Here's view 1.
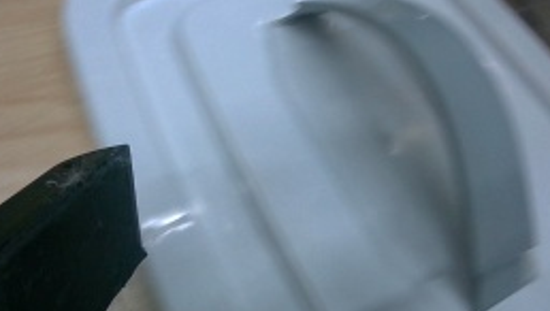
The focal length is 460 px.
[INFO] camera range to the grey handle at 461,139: 119 mm
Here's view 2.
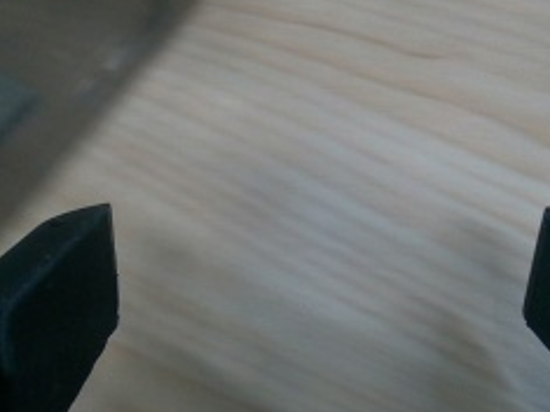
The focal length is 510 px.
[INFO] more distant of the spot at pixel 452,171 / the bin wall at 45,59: The bin wall at 45,59
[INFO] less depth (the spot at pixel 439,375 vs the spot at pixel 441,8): The spot at pixel 439,375
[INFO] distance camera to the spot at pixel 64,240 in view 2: 76 mm
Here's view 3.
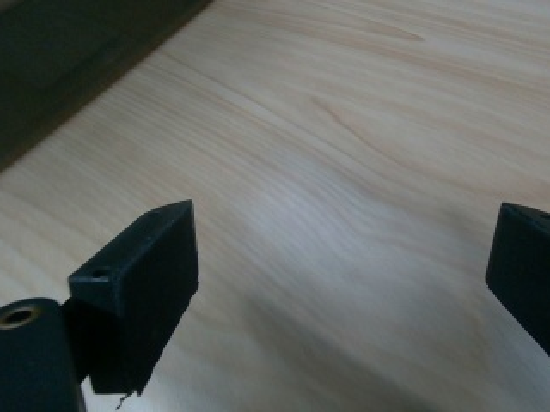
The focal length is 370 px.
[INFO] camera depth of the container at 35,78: 205 mm
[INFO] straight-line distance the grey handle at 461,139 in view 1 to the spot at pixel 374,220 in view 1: 47 mm
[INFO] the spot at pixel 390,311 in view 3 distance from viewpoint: 110 mm
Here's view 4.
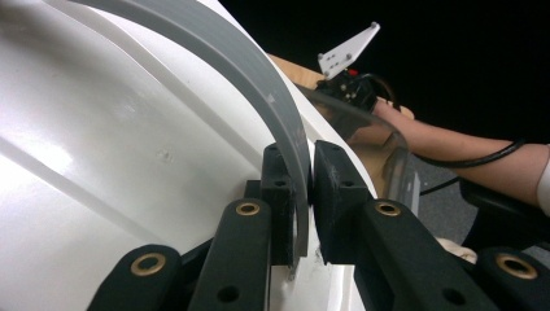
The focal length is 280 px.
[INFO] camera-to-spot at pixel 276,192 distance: 79 mm
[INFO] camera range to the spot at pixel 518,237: 430 mm
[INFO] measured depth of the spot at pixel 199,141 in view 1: 166 mm
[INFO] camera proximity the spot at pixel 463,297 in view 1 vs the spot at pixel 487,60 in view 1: The spot at pixel 463,297 in view 1
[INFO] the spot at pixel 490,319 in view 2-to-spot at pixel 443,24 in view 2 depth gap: 49 mm
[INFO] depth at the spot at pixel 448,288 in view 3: 110 mm
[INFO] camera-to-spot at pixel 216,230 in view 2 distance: 130 mm
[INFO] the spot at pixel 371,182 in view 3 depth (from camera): 135 mm
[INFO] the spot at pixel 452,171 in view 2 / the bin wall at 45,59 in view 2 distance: 132 mm
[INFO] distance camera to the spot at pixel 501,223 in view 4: 436 mm
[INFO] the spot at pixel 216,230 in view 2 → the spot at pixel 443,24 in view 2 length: 100 mm
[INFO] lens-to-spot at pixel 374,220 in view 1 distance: 155 mm
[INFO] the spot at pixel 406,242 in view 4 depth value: 61 mm
